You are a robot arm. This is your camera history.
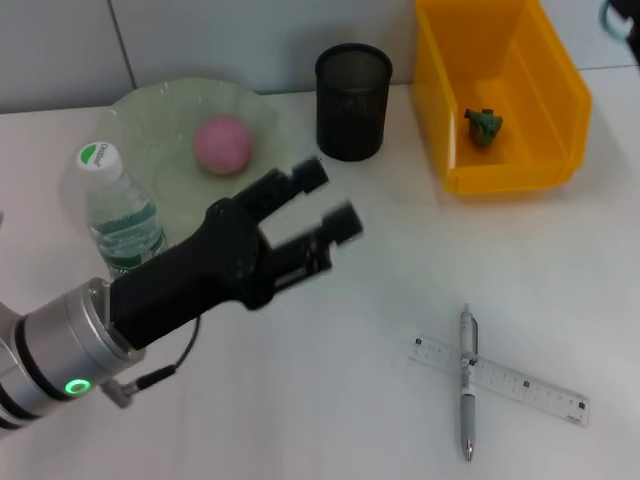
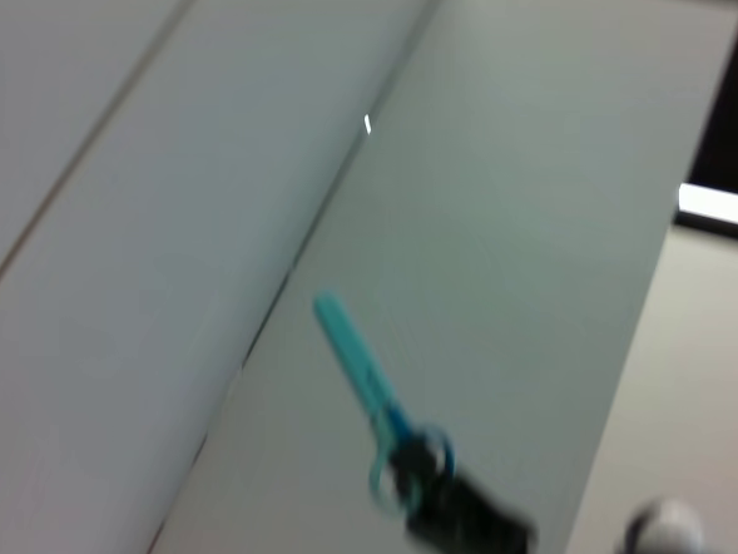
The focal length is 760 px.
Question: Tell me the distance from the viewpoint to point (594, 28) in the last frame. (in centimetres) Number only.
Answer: 101.4

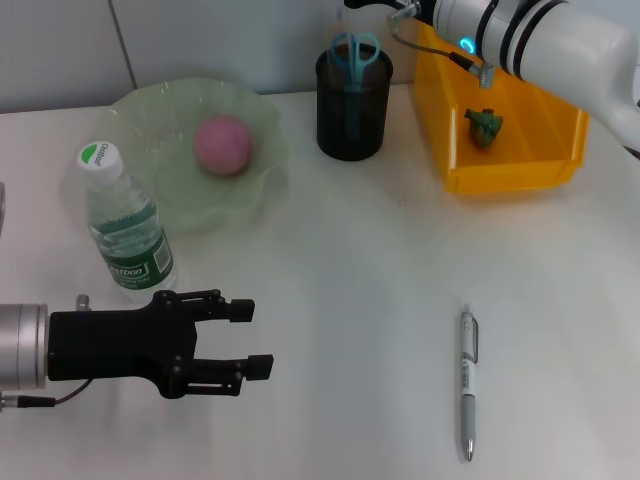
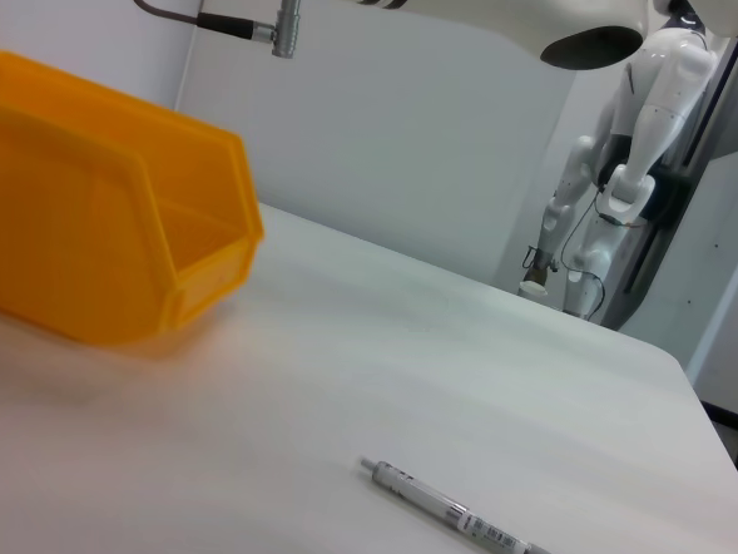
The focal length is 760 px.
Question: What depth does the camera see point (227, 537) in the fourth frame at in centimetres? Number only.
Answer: 32.9

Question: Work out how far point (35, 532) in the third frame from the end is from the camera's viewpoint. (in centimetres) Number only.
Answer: 64.5

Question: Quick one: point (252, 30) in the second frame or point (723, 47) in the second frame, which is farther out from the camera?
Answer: point (723, 47) in the second frame

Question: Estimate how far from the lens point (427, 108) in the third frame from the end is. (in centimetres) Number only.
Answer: 100.4

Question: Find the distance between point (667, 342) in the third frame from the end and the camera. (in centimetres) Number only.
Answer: 214.2

